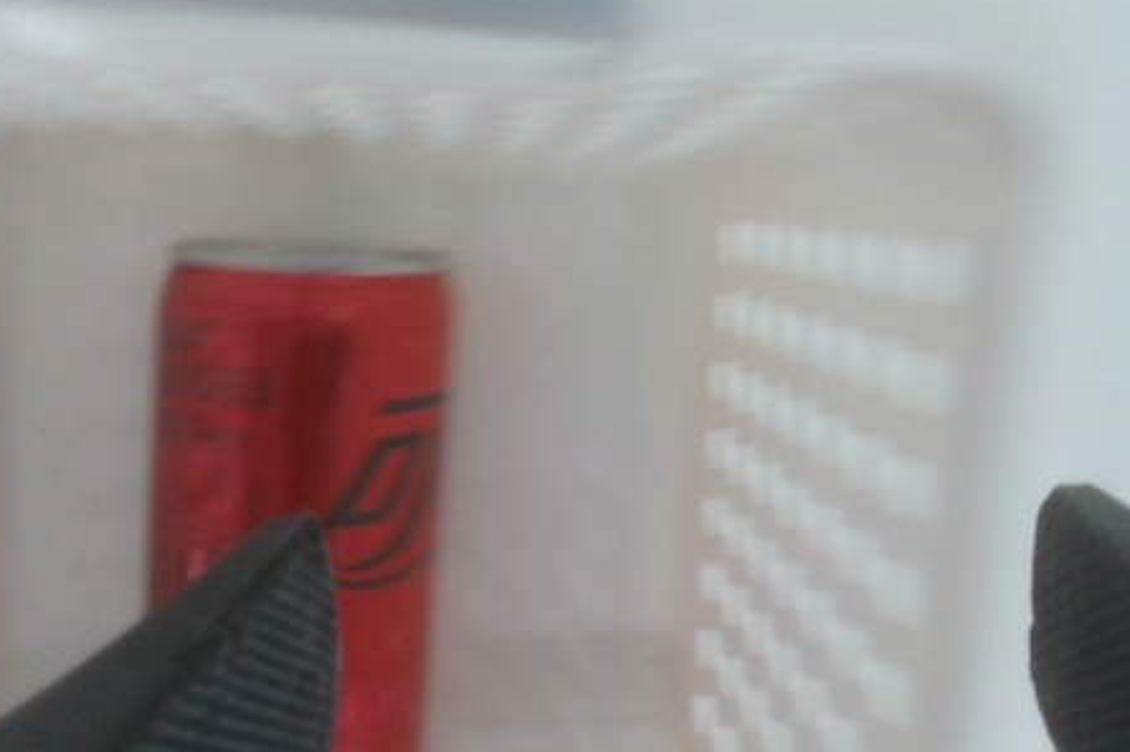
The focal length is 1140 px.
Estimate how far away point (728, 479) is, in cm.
24.9
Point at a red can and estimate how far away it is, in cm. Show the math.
Location: (305, 474)
Endpoints: (152, 498), (433, 512)
Apparent size = √((433 - 152)² + (512 - 498)²) = 281 px
Physical size ≈ 5.3 cm
Distance from the camera = focal length · physical size / apparent size = 1140 · 5.3 / 281 = 21.5 cm
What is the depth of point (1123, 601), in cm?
9.8
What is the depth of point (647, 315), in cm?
25.4
